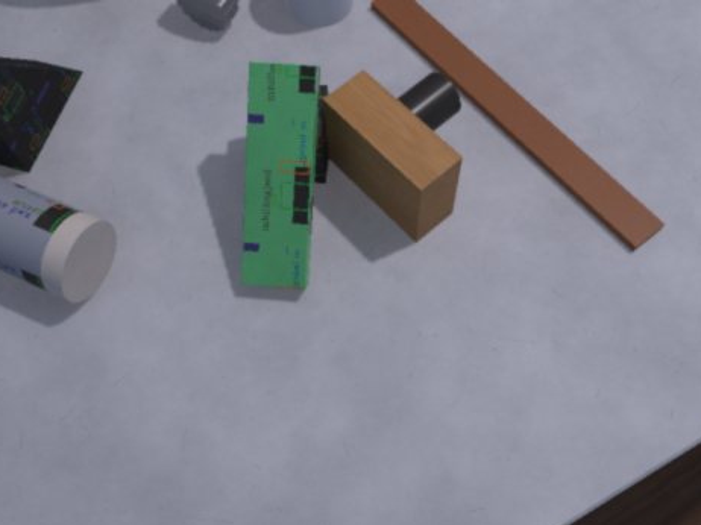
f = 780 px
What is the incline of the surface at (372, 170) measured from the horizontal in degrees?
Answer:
90
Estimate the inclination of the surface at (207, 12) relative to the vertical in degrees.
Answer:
0
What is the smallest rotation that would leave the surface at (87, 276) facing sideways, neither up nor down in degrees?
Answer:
0
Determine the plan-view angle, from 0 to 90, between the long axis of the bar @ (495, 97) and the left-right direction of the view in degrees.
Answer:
51
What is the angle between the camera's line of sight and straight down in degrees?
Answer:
25
